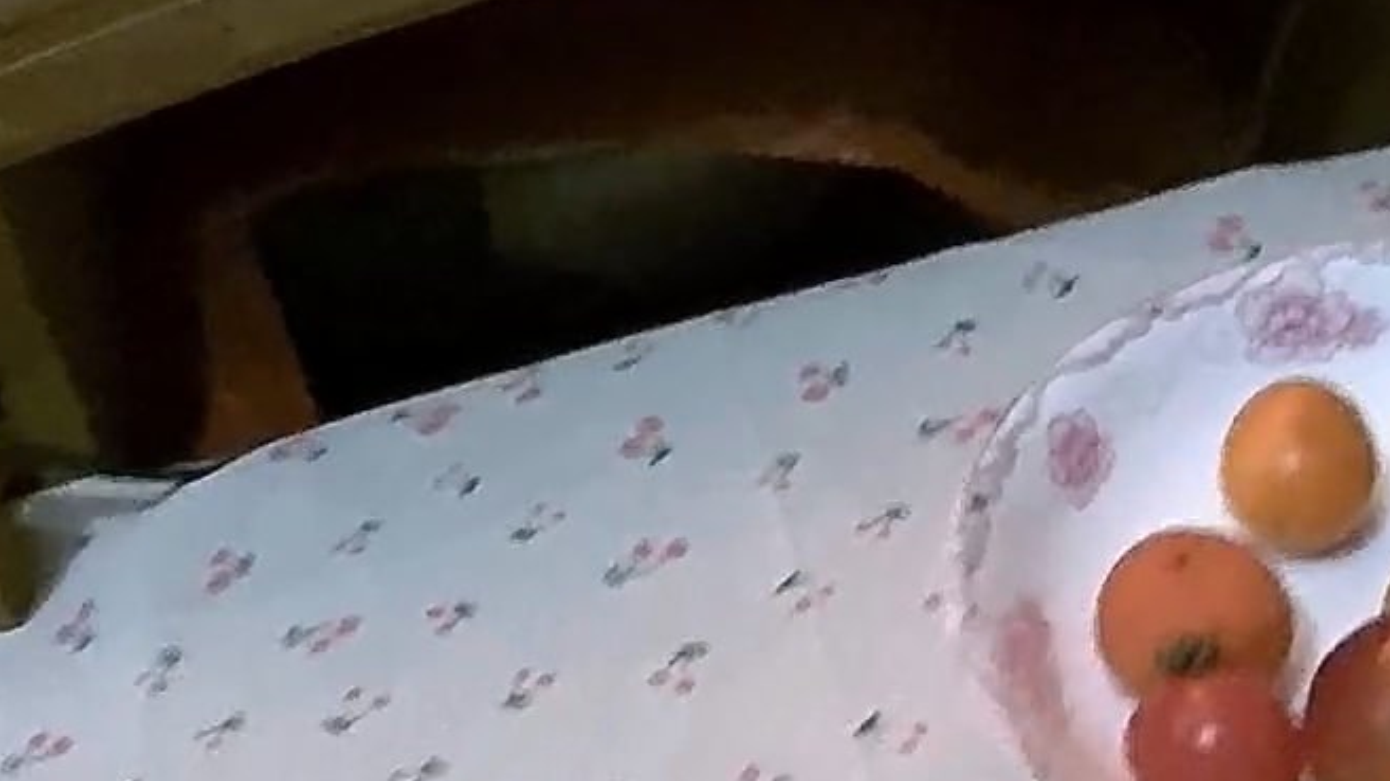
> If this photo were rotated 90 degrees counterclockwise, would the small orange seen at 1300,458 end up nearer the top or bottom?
top
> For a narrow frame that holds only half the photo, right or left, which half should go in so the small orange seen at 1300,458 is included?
right
